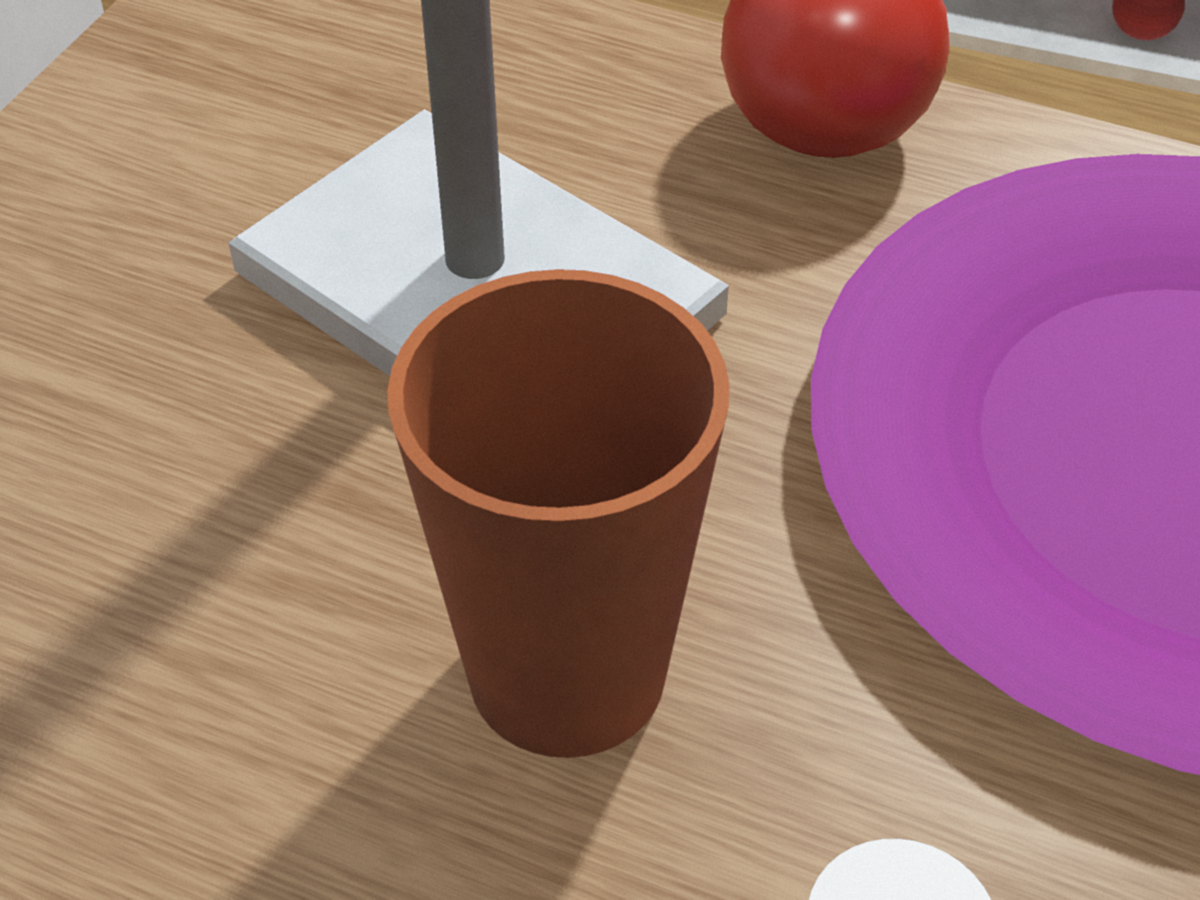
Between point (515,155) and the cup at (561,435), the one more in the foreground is the cup at (561,435).
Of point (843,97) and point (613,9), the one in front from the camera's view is point (843,97).
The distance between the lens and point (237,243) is 49.7 cm.
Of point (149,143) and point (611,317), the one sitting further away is point (149,143).
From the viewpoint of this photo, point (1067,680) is 40.2 cm away.
